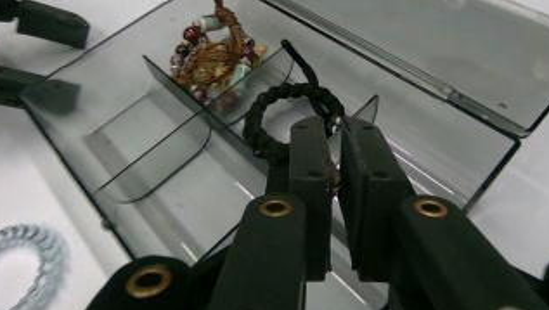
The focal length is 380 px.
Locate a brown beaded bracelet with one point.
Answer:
(217, 59)

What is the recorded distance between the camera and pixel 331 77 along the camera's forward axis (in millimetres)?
211

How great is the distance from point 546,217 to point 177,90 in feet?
0.604

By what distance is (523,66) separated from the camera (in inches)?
7.68

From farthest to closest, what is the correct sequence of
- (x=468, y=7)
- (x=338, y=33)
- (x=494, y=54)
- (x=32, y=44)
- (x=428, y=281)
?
(x=32, y=44) → (x=468, y=7) → (x=494, y=54) → (x=338, y=33) → (x=428, y=281)

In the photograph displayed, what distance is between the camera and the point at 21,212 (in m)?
0.203

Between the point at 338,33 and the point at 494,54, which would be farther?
the point at 494,54

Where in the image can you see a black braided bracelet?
(276, 115)

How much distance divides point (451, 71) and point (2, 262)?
0.247 m

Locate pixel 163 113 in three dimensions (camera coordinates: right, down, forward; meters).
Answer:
(-0.063, -0.024, 0.220)

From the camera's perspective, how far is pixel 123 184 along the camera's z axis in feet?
0.582

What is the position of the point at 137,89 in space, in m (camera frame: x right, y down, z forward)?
(-0.079, -0.039, 0.223)

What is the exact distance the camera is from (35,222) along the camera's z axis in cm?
19.8

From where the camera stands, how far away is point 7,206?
20.7 centimetres

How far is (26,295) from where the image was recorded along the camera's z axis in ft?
0.580

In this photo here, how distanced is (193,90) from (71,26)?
118 millimetres

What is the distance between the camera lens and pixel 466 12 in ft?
0.734

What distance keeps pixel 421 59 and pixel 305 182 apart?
167mm

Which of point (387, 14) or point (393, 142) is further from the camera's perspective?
point (387, 14)
